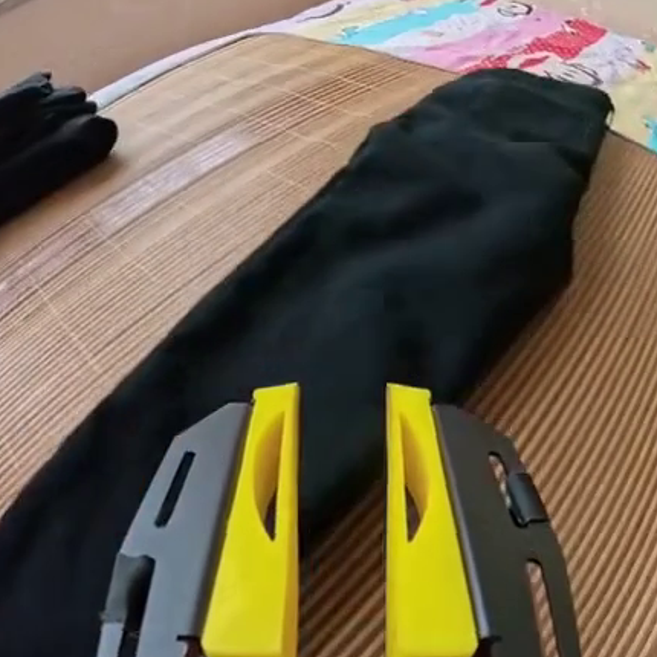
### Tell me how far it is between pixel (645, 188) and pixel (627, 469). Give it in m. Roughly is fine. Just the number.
0.37

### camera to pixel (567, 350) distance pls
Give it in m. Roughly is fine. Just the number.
0.29

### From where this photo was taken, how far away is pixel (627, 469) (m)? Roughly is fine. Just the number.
0.23

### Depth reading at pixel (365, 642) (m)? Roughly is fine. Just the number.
0.18

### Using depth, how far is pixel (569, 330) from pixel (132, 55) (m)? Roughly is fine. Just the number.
1.36

